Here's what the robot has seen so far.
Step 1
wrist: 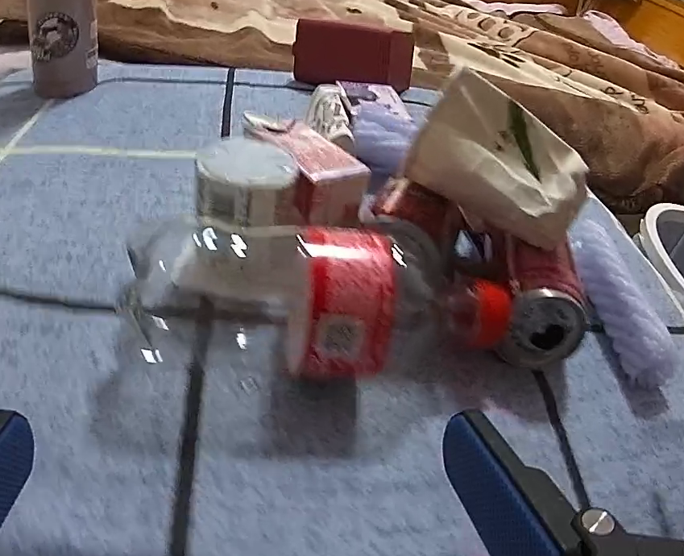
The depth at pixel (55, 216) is 247 millimeters.
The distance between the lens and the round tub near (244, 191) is 201 millimeters.
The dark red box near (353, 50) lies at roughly 434 millimeters from the camera.
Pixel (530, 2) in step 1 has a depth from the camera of 1872 millimeters.
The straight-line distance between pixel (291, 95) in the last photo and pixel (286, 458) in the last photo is 359 millimeters.
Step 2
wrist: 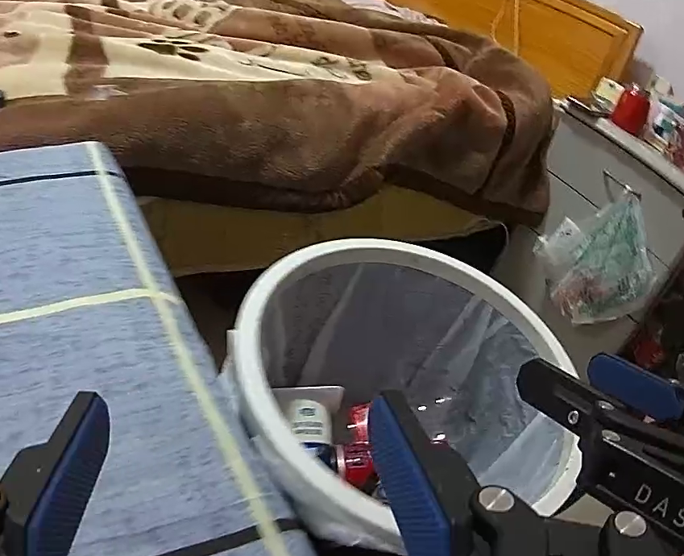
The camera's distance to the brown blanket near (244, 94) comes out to 668 millimeters.
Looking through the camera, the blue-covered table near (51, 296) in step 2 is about 247 millimeters away.
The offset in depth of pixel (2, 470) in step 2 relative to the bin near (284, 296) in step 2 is -167 millimeters.
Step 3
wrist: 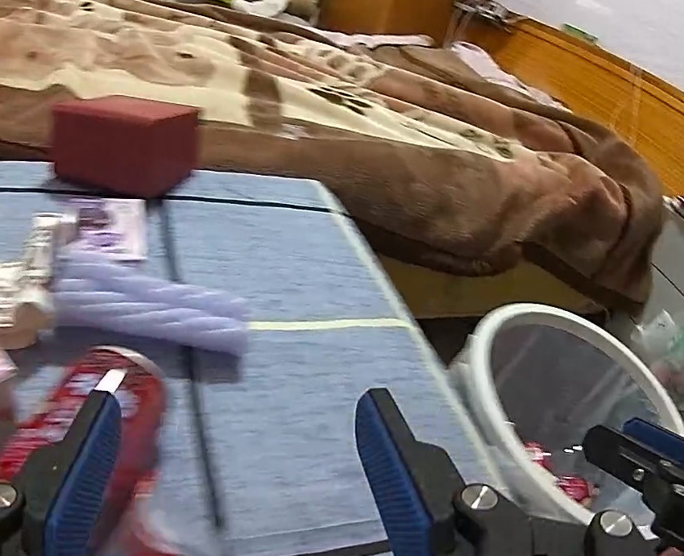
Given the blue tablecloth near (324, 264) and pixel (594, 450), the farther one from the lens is the blue tablecloth near (324, 264).
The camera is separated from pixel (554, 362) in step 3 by 449 millimeters.
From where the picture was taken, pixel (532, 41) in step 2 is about 1284 millimeters away.
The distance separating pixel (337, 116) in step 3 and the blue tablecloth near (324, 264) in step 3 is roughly 575 millimeters.
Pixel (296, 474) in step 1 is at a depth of 167 millimeters.
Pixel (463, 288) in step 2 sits 388 millimeters from the camera.
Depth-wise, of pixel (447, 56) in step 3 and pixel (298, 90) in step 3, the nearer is pixel (298, 90) in step 3.
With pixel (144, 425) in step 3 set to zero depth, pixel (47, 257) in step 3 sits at 51 millimeters.
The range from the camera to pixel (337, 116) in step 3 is 880 millimeters.
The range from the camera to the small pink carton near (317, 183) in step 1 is 227 millimeters.
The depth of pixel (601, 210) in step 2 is 915 millimeters.
